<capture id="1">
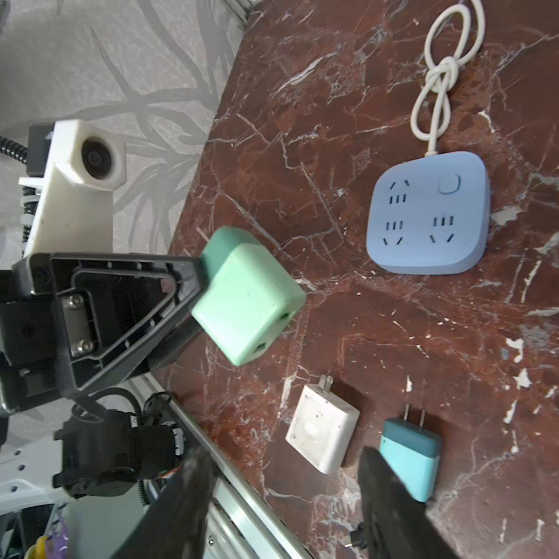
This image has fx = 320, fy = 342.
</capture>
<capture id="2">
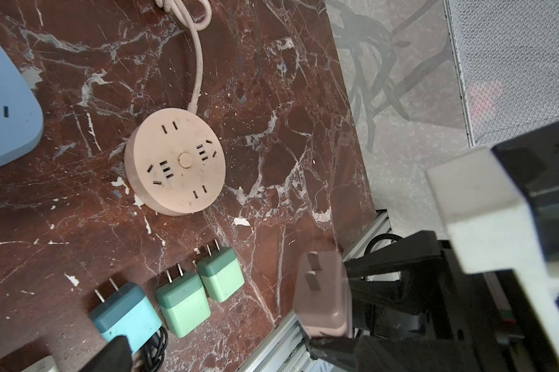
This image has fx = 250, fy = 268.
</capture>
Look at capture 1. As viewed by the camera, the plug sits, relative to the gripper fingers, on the right.
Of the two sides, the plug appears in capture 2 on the left.
